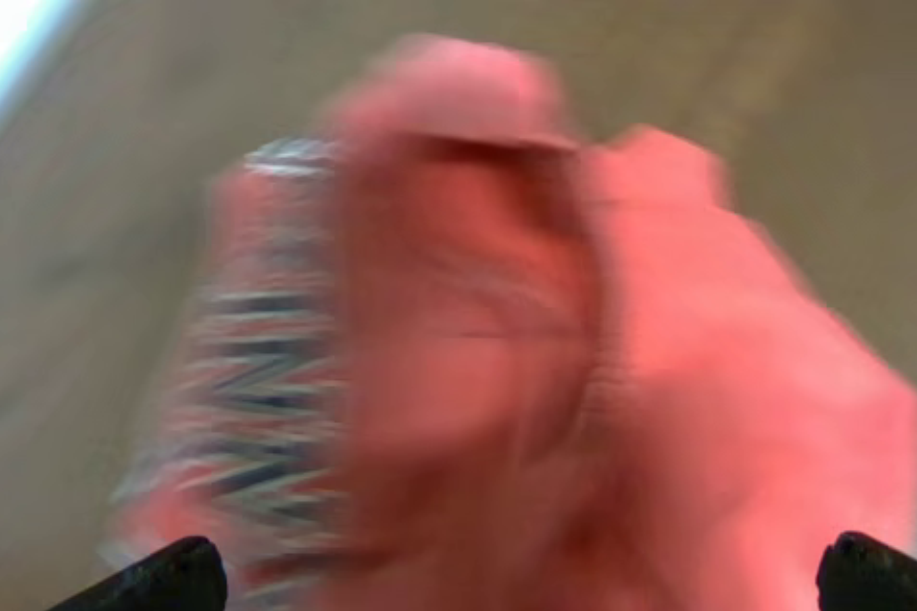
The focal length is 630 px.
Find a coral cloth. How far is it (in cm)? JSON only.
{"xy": [533, 433], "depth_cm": 19.1}
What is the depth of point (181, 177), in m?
0.281
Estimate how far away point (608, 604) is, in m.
0.175
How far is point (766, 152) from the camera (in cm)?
21.9
